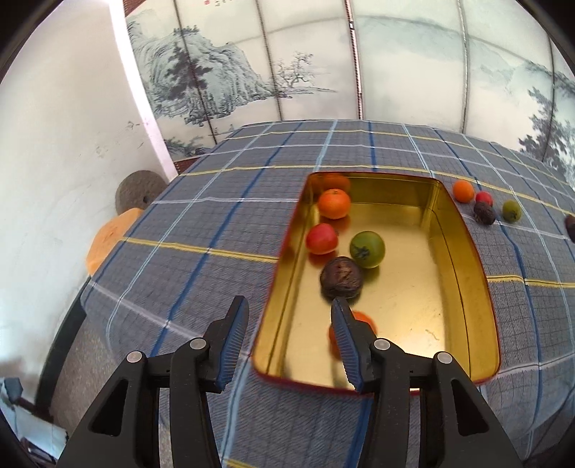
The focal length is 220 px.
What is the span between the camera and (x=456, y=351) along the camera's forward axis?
132 millimetres

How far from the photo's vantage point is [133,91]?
1048mm

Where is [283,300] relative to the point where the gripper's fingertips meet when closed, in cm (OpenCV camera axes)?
(-0.4, 1.5, 6.1)

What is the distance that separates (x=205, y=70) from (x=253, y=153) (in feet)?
3.39

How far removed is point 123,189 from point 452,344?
1695mm

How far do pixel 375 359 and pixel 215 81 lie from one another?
1.45m

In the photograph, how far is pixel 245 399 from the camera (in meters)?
0.14

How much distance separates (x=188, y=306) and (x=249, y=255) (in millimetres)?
92

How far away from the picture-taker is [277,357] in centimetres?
16.6

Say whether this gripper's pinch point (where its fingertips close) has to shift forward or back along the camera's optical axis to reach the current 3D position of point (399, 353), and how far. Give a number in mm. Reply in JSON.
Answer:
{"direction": "back", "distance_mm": 63}

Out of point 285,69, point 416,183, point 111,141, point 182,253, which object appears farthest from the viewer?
point 111,141

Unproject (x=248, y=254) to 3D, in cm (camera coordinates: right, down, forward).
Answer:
(-4.6, 1.3, 25.7)

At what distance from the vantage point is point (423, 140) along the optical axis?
428 mm

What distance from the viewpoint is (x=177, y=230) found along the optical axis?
1.048 feet

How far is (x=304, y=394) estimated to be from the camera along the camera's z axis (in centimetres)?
14.3

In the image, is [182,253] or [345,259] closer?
[345,259]

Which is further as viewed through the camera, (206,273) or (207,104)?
(207,104)

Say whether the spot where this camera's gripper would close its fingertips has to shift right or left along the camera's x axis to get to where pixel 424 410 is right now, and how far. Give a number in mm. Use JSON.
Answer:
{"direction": "right", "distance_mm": 49}

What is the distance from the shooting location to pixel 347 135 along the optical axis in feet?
1.58

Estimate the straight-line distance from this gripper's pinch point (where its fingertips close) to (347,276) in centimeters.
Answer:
7.4

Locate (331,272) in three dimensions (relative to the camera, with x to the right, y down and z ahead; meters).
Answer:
(0.038, 0.025, 0.190)

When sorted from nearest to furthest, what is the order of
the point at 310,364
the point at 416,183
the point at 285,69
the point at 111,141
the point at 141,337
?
the point at 310,364
the point at 141,337
the point at 416,183
the point at 285,69
the point at 111,141

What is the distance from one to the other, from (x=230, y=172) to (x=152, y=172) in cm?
136.6

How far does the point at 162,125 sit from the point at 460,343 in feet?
6.13

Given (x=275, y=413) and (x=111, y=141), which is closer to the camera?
(x=275, y=413)

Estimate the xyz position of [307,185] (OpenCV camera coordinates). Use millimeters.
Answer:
(23, -69, 257)

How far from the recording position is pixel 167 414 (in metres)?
0.14
